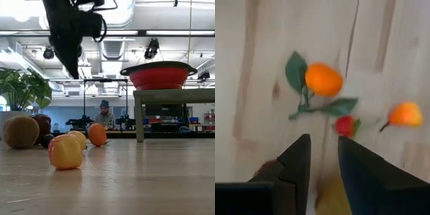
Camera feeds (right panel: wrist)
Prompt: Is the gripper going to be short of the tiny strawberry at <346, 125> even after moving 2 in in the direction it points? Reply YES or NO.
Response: YES.

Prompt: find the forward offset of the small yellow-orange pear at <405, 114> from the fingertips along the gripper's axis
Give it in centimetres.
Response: 10.7 cm ahead.

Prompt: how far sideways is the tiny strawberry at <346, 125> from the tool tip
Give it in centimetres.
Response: About 3.7 cm right, I think.

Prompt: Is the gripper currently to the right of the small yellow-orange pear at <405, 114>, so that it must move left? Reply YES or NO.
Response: NO.

